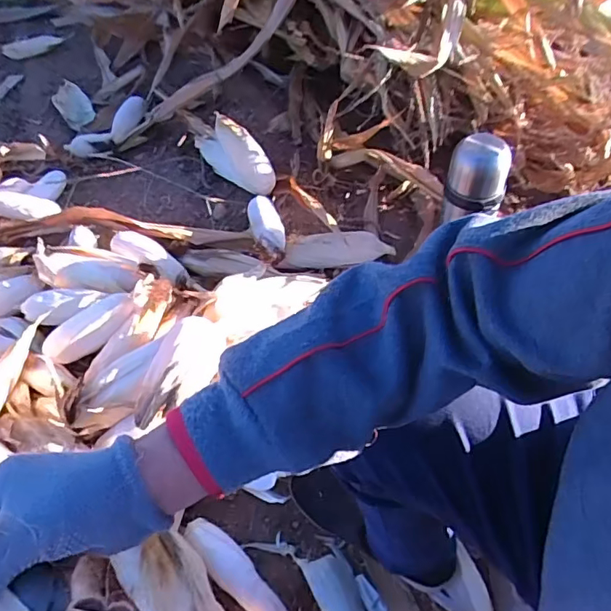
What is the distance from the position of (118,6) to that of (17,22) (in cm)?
55.7

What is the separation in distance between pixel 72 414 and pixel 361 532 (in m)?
0.42

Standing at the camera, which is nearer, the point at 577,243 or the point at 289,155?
the point at 577,243

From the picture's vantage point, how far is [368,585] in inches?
26.84

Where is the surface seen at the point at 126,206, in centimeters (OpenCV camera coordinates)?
(-38.1, -21.0, 111.5)

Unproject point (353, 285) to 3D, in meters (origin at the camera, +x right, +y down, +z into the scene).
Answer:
(0.031, -0.013, 0.335)

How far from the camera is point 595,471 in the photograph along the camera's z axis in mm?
249

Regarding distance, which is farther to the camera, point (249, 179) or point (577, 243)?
point (249, 179)

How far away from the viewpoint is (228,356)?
1.013 ft

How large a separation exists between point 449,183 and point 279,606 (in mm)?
670

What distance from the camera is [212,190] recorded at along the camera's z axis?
1.11 metres

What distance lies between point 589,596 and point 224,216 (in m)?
0.93

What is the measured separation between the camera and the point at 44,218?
102.6 centimetres

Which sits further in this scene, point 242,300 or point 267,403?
point 242,300

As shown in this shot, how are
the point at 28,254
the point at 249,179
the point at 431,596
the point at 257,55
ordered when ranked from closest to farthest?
the point at 431,596
the point at 28,254
the point at 249,179
the point at 257,55

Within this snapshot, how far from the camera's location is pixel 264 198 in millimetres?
1043

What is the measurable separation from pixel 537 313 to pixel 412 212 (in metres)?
0.86

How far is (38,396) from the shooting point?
83.0cm

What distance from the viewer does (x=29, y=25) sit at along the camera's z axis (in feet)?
5.45

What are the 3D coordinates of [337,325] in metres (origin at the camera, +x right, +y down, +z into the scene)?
(0.019, 0.012, 0.312)

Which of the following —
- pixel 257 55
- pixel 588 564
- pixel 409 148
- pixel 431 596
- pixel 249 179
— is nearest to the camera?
pixel 588 564

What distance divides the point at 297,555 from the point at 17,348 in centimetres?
50.2

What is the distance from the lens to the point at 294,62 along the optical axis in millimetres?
1311
